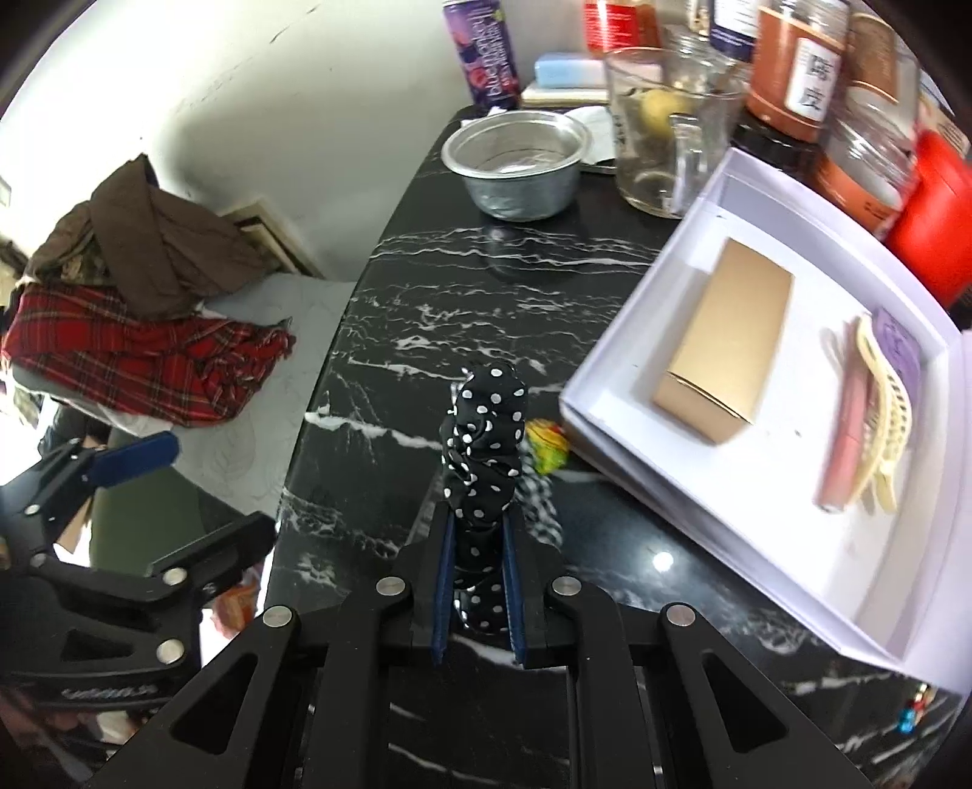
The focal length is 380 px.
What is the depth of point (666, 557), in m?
0.15
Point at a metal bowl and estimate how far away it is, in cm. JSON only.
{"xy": [517, 163], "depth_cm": 24.6}
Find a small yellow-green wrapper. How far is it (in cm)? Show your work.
Position in the image: (547, 446)
Edge pixels: (543, 419), (555, 470)
Apparent span = √((555 − 543)² + (470 − 419)²) = 52 px
Real span ≈ 2.4 cm
Depth = focal length × real span ÷ apparent span = 380 × 2.4 ÷ 52 = 17.5 cm
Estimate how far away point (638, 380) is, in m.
0.18
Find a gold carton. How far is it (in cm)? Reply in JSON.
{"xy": [722, 346], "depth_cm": 13.7}
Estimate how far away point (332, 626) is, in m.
0.07
